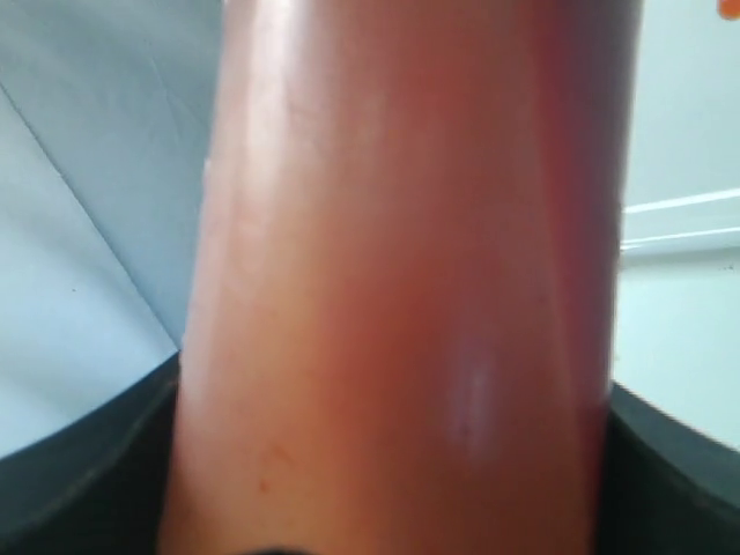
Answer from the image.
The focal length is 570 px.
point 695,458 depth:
3 inches
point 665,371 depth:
9 inches
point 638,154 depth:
9 inches
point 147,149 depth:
33 inches
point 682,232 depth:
8 inches
